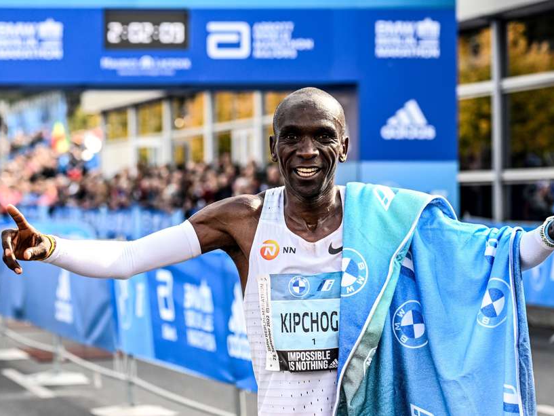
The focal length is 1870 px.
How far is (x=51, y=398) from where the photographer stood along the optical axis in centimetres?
1696

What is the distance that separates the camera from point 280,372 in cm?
600

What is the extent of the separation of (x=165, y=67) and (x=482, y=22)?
25.4 ft

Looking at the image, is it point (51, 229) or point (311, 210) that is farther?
point (51, 229)

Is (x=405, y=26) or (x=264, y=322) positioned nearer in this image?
(x=264, y=322)

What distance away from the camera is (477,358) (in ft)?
19.1

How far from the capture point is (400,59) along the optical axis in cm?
2693

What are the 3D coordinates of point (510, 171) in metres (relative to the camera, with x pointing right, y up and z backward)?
(4.07, 0.64, -32.58)

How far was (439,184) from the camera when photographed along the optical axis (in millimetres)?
27089

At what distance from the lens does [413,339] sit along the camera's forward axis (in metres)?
5.91

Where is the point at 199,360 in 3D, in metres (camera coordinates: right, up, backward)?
(-0.57, -1.13, -13.85)

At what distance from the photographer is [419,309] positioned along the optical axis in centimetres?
595

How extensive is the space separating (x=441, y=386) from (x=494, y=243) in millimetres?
492

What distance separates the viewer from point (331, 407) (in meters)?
5.89

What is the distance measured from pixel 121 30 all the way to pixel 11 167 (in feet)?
83.2

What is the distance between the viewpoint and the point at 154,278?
1487cm

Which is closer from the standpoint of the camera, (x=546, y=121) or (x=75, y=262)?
(x=75, y=262)

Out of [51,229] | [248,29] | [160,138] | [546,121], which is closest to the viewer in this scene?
[51,229]

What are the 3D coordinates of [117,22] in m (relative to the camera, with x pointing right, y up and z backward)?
(-2.23, 2.59, -26.21)

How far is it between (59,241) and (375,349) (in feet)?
3.67

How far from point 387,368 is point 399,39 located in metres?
21.2

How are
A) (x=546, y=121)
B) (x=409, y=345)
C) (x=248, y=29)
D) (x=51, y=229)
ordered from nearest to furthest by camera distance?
(x=409, y=345)
(x=51, y=229)
(x=248, y=29)
(x=546, y=121)

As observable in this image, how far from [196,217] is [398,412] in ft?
3.25
